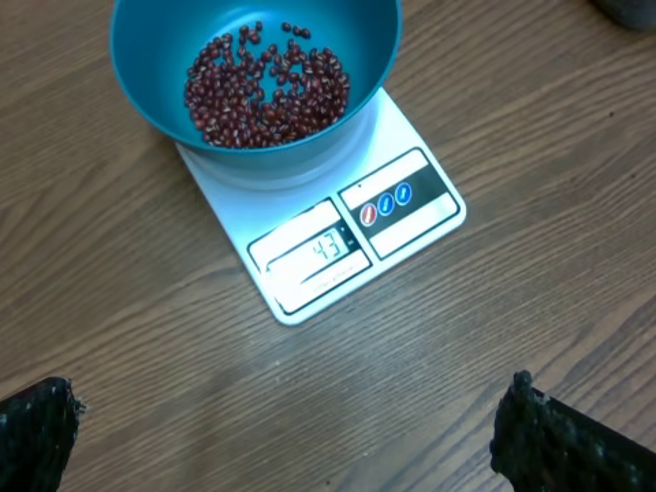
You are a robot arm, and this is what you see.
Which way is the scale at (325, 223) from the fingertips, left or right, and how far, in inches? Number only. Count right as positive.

0.9

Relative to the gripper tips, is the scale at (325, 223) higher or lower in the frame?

higher

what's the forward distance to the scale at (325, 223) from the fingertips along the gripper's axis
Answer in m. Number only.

0.211

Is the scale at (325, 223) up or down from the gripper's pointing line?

down

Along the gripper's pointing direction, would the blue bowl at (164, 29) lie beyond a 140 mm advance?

yes

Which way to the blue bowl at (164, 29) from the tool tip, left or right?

left

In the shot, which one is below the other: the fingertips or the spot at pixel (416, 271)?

the fingertips

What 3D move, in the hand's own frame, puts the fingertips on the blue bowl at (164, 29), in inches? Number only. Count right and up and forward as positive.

-3.3, 2.9, 10.1

